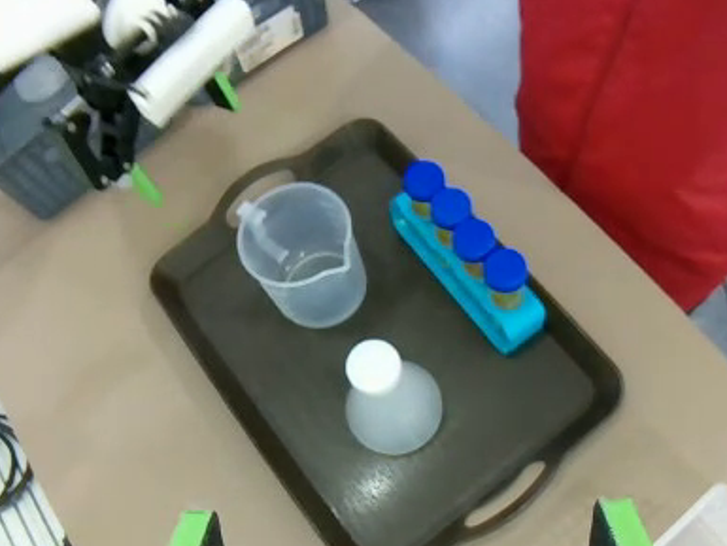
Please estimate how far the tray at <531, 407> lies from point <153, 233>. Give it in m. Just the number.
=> 0.432
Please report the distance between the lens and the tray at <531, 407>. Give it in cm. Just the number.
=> 57.8
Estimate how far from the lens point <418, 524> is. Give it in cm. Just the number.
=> 55.3
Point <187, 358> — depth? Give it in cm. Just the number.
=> 65.6
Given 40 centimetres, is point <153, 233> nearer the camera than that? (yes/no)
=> No
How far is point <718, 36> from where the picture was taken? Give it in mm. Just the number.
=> 433
